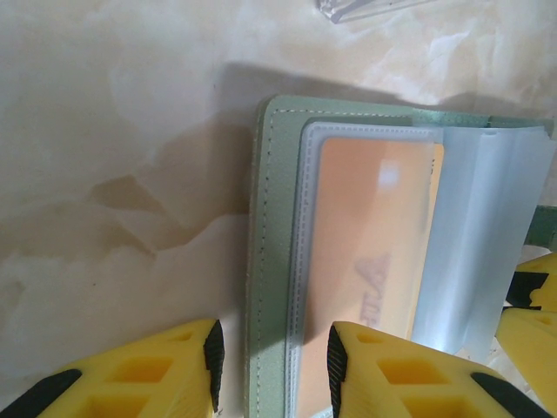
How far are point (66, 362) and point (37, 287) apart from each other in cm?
2.0

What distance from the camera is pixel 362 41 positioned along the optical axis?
3.84 inches

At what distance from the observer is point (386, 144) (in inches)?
3.90

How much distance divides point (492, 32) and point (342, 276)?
10.9 centimetres

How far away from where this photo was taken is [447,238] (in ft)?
0.429

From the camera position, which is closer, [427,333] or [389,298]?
[389,298]

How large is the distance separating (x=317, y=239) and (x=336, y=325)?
2.2cm

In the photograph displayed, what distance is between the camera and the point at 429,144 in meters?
0.112

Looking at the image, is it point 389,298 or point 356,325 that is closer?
point 356,325

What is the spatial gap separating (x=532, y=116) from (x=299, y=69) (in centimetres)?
13.1

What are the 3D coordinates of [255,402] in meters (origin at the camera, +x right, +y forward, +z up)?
(-0.005, 0.097, -0.055)

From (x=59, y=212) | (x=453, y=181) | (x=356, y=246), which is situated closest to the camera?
(x=59, y=212)

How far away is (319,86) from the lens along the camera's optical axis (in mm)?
94

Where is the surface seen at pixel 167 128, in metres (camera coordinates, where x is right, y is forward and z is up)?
(-0.024, 0.077, 0.019)

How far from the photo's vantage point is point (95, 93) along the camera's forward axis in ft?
0.223

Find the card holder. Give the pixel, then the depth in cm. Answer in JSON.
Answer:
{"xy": [271, 261], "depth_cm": 8.7}

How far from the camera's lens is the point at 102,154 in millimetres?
71

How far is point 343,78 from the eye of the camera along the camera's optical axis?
0.098 meters
